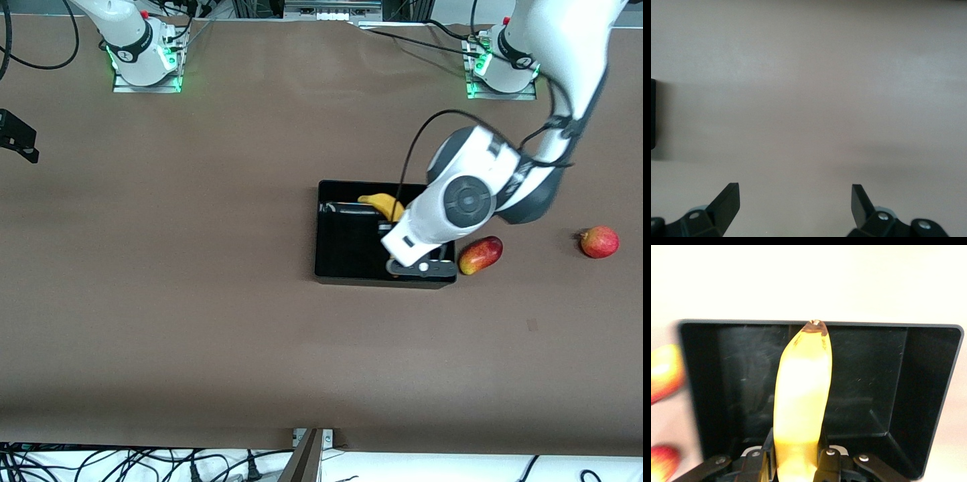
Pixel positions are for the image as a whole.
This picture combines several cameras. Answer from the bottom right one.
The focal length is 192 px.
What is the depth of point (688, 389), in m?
0.22
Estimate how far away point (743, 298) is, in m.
0.28
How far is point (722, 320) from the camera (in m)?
0.20
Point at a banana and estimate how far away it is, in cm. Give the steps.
Pixel: (802, 408)
Edge pixels: (774, 397), (826, 404)
Span in the image = √((826 − 774)² + (404 − 397)²) = 52 px
Actual span ≈ 3.5 cm
Distance from the camera = focal length × actual span / span in the image = 192 × 3.5 / 52 = 12.9 cm
